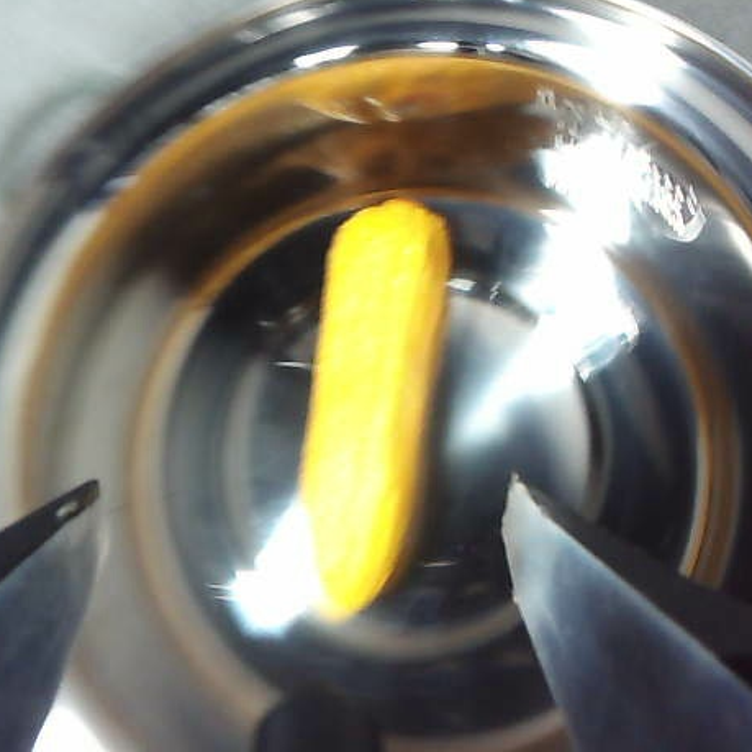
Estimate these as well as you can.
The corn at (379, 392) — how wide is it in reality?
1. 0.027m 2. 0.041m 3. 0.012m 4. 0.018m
2. 0.041m
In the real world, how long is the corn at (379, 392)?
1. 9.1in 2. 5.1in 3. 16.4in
2. 5.1in
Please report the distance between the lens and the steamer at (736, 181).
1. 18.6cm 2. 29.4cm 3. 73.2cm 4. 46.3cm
1. 18.6cm
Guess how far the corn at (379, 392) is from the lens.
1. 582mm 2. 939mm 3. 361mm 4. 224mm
4. 224mm
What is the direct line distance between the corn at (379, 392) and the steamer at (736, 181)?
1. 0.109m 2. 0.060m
1. 0.109m
